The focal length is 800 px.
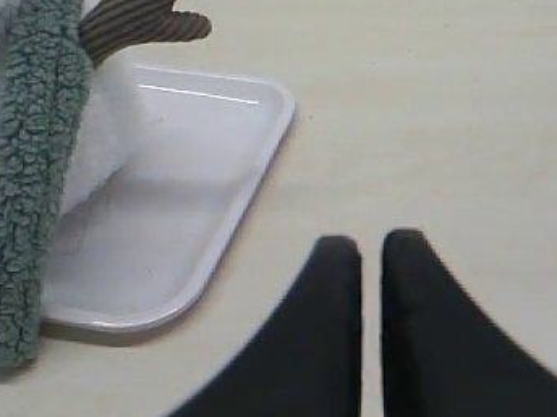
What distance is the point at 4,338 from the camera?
33.0cm

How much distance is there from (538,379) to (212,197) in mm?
344

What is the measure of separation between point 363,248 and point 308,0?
0.850ft

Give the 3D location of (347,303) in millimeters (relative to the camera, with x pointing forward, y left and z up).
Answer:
(95, -8, -11)

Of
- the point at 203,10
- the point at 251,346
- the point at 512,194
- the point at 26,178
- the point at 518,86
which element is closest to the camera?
the point at 251,346

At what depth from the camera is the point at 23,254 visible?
32.6 centimetres

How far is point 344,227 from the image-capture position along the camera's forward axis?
394 mm

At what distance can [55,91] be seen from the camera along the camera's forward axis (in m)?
0.32

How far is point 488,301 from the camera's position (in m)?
0.35

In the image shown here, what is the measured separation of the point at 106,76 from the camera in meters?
0.37

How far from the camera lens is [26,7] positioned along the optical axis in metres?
0.32

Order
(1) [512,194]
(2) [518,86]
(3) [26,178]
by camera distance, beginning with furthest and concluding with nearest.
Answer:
(2) [518,86] → (1) [512,194] → (3) [26,178]

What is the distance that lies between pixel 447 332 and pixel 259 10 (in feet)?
1.66

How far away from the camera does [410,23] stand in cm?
54.0

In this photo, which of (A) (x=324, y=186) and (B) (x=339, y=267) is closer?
(B) (x=339, y=267)

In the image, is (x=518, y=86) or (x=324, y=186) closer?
(x=324, y=186)

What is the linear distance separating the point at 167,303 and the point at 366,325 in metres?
0.09

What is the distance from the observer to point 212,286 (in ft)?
1.22

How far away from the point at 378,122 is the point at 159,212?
13.5cm

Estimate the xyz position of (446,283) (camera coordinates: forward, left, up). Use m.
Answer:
(0.098, -0.020, -0.009)

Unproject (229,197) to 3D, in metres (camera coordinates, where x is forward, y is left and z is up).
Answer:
(0.413, 0.025, 0.006)

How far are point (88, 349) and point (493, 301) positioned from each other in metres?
0.17

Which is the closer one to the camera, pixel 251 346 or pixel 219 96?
pixel 251 346
